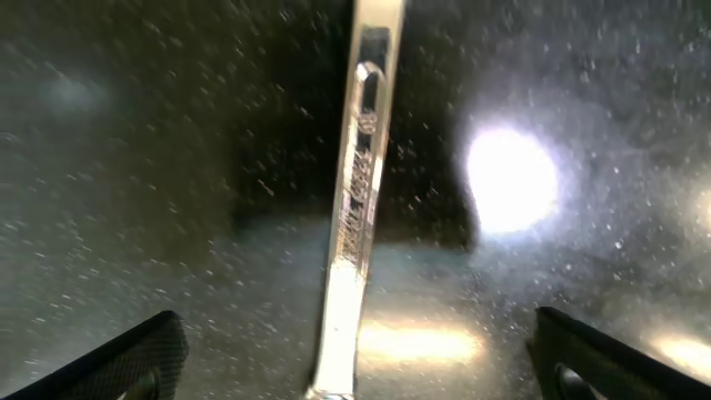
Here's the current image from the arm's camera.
Say the move that gets the fingers lined up with the silver wrench. A rough figure will do.

Right by 0 cm, then up by 3 cm.

Tell me how far into the scene the silver wrench sits, measured from the camera. A rough figure will do.

About 10 cm.

